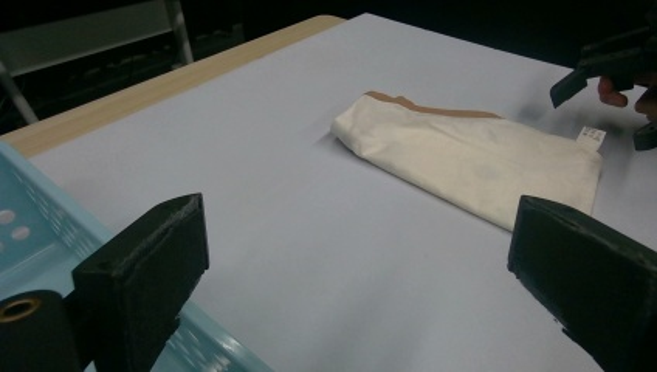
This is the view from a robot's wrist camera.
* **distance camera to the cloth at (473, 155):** 12.9 in.
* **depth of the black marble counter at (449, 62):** No black marble counter visible.
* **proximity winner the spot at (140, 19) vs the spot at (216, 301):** The spot at (216, 301).
